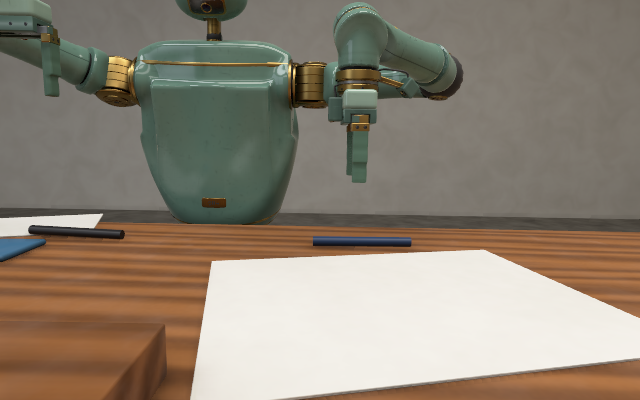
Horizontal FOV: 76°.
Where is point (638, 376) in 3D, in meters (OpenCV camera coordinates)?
(0.238, 0.132, 0.307)

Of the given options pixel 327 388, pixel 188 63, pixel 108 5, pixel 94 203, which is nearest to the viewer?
pixel 327 388

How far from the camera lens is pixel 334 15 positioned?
501.4cm

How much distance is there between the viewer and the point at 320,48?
5.069 m

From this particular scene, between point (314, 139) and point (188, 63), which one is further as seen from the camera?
point (314, 139)

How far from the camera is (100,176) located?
529.6 cm

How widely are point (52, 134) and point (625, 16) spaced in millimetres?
7279

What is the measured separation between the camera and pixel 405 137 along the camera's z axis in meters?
5.227

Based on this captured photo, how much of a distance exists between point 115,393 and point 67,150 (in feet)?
19.561

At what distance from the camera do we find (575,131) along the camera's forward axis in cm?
521.8

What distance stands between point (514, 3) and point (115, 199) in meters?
5.577

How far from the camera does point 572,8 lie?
16.418ft

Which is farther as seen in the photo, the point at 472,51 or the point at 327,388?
the point at 472,51

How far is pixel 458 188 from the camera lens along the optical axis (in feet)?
17.461

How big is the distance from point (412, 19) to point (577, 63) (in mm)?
2131

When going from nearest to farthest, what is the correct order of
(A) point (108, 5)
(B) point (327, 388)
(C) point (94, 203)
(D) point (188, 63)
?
(B) point (327, 388)
(D) point (188, 63)
(A) point (108, 5)
(C) point (94, 203)

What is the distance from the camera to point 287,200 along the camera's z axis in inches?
210.36

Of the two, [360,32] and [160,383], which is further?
[360,32]

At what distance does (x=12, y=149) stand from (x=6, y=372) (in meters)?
6.312

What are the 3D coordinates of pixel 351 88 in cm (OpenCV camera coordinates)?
(4.6, -16.4, 60.4)

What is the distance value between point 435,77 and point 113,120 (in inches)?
209.86

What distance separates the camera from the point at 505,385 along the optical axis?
29.3 centimetres

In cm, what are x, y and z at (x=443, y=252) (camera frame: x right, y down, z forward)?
(19.0, 8.1, 63.2)
